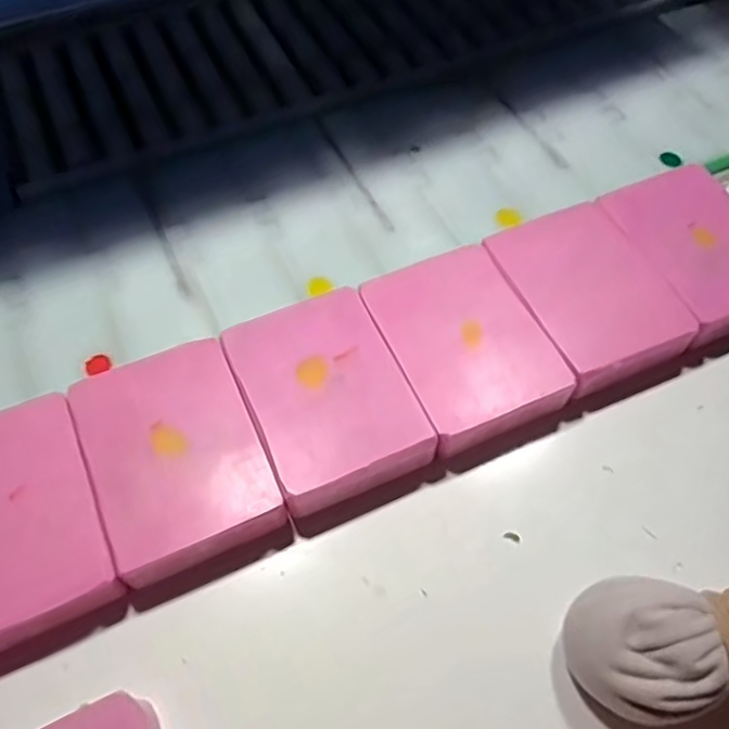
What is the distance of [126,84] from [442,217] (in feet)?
0.673

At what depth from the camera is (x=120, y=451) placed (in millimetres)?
233

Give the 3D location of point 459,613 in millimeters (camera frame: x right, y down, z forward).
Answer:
(32, 84, 224)

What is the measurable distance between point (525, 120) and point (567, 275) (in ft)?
0.372

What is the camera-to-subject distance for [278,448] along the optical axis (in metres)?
0.234

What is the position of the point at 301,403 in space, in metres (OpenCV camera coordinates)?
(-0.023, 0.014, 0.245)

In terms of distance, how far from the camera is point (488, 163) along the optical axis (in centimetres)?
32.8

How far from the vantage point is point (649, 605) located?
20.0 cm

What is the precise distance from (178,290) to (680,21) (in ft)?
1.099

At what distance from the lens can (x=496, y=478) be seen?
0.247m

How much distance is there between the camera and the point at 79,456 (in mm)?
231

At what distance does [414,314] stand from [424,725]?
5.73 inches

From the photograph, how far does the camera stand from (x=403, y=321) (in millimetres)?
263

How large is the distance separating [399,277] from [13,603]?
181mm

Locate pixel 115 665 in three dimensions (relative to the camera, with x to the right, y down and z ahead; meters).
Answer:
(-0.081, 0.097, 0.215)

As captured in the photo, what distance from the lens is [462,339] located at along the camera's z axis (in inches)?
10.21

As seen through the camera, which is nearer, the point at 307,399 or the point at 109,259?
the point at 307,399

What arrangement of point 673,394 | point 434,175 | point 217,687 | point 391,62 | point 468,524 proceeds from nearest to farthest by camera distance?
point 217,687, point 468,524, point 434,175, point 391,62, point 673,394

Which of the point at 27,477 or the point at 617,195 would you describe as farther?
the point at 617,195

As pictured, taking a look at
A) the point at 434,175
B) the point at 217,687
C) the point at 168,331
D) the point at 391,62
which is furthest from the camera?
the point at 391,62

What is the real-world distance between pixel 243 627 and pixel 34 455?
0.309 feet

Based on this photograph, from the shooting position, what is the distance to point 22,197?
32.5 centimetres
